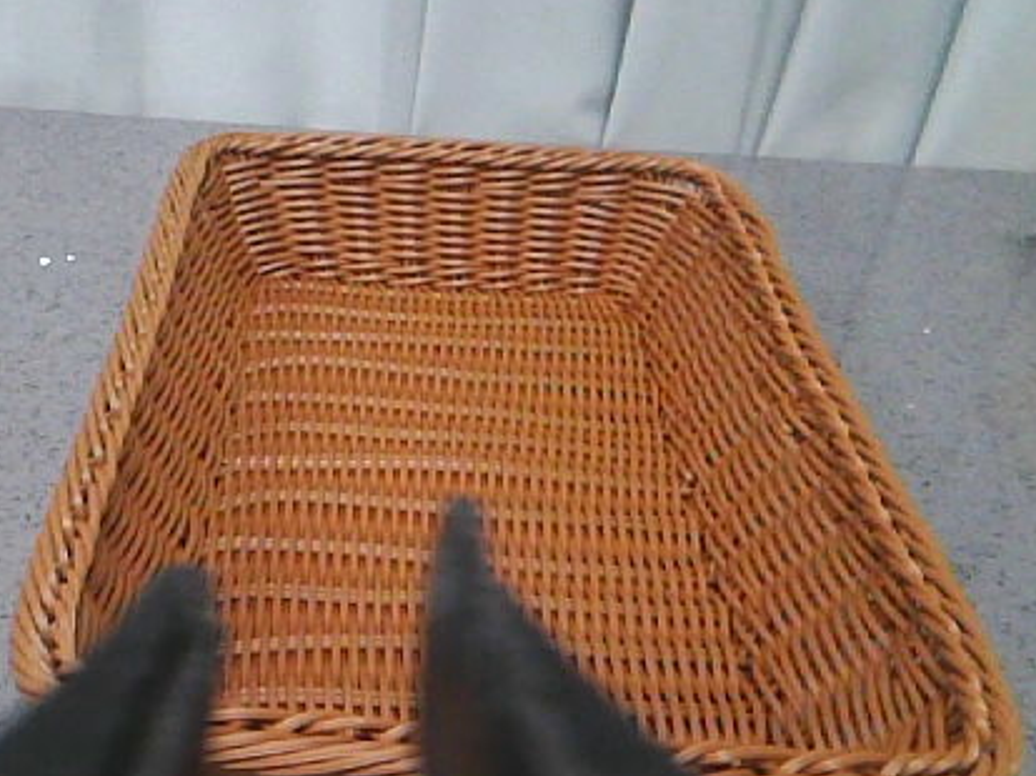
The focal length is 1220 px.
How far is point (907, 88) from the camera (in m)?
0.728
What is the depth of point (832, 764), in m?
0.278
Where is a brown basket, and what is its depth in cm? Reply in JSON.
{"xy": [381, 326], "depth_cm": 52.3}
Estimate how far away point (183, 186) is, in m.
0.500
